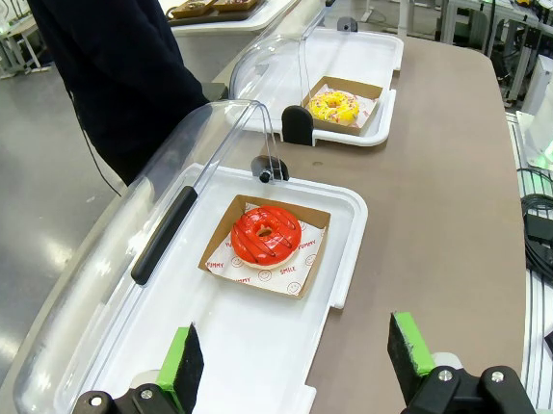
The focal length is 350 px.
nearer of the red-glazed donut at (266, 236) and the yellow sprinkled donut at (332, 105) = the red-glazed donut
